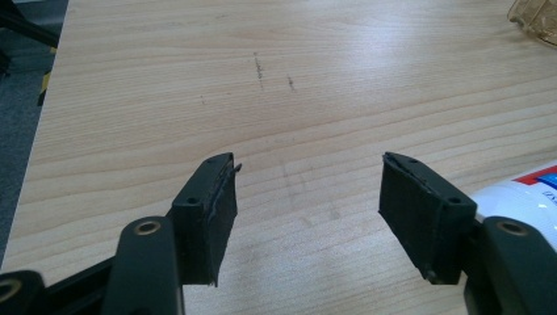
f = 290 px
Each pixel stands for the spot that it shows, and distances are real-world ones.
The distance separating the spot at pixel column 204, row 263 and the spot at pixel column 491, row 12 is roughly 327 mm.
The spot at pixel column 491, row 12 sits 260 mm from the camera.
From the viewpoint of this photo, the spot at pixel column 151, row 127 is 186 mm away.
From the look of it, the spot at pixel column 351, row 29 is 244 mm from the camera.
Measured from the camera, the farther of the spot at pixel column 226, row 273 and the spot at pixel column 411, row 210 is the spot at pixel column 226, row 273.
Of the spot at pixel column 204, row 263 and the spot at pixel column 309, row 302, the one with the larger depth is the spot at pixel column 309, row 302.
